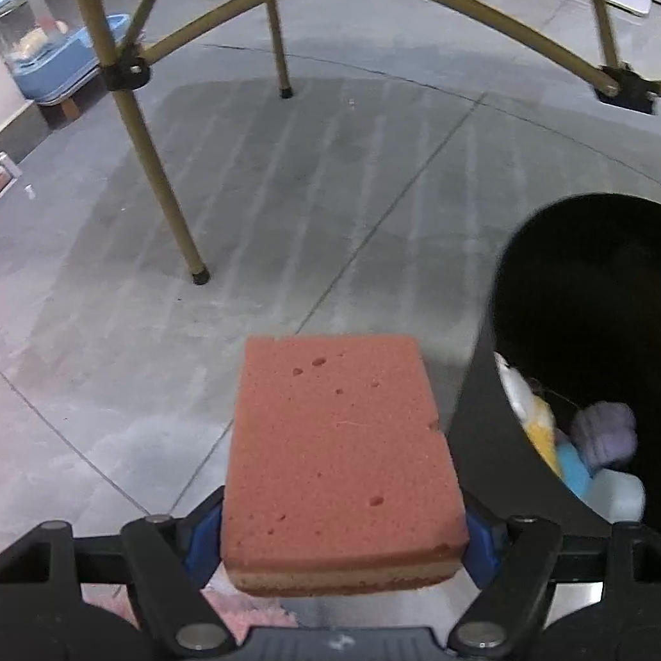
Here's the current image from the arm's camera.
**Before I do anything, I need to know how wide the pink sponge seen at column 339, row 457 is.**
approximately 2.6 inches

**Work out which of the black trash bin seen at column 500, row 464 and the pink sponge seen at column 339, row 457 is closer to the camera.**
the pink sponge

